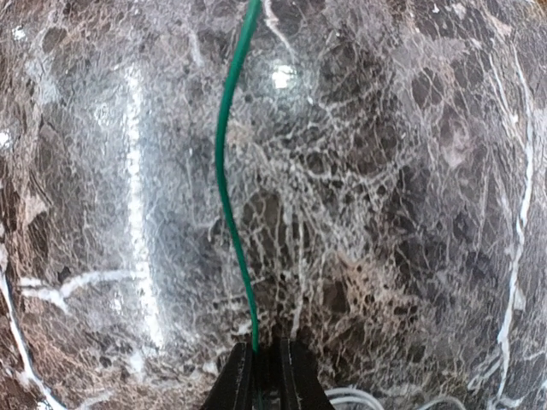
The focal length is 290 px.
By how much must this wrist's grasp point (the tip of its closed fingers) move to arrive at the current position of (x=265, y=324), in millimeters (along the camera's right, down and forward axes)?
(0, -11, 3)

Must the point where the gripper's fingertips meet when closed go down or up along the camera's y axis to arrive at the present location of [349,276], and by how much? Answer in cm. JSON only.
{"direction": "up", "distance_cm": 2.8}

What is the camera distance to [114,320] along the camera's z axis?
98 mm

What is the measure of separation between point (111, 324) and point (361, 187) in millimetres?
107

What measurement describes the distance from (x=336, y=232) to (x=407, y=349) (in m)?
0.056

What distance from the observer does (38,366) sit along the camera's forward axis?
0.319 feet

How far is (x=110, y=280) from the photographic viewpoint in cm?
9.8

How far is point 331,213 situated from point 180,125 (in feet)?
0.201

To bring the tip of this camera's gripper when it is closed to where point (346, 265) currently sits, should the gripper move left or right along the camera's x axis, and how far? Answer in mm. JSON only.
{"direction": "right", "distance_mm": 27}

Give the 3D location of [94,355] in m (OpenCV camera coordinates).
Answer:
(-0.071, 0.063, 0.097)

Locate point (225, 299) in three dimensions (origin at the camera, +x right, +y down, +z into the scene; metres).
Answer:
(-0.014, 0.032, 0.097)

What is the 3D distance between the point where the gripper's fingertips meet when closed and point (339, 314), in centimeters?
2.9

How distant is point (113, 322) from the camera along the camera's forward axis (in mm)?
98

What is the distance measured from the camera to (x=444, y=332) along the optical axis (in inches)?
3.73

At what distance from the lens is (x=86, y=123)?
0.101m

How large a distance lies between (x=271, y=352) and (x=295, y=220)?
0.143 feet

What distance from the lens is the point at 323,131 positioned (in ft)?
0.324

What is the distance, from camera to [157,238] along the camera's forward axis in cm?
9.8

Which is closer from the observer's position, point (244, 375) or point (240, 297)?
point (244, 375)

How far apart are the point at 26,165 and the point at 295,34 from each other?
12.9 centimetres

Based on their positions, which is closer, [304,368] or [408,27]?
[304,368]

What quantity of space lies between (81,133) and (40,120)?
0.028m

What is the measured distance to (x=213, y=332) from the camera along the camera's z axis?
9.7 centimetres

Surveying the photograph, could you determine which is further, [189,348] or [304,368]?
[189,348]

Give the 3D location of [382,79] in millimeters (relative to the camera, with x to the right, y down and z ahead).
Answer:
(45, -48, 99)
